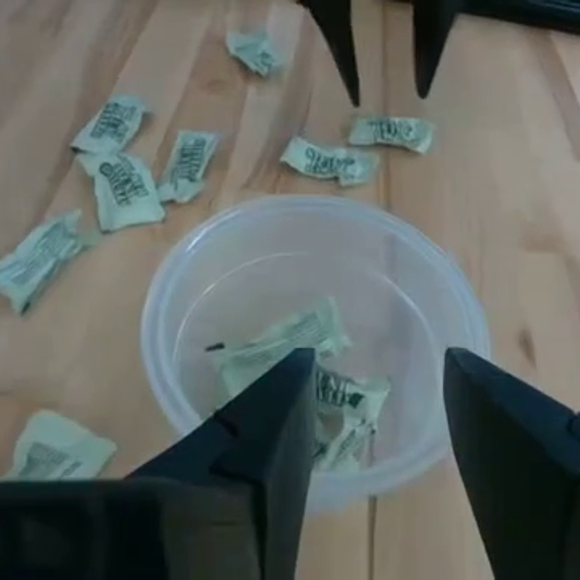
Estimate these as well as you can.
The pale green packet near (124, 184) width? Reply in plain English.
Answer: The real-world width of the pale green packet near (124, 184) is close to 3.1 cm.
Ranking the pale green packet near (124, 184) and the container near (289, 250) by distance from the camera, which comes out farther? Reply in plain English.
Answer: Between the pale green packet near (124, 184) and the container near (289, 250), the greater distance from the camera belongs to the pale green packet.
Please compute the straight-line distance between the container near (289, 250) and the pale green packet near (124, 184). Reply in plain English.
Answer: The 3D distance between the container near (289, 250) and the pale green packet near (124, 184) comes to 14.3 cm.
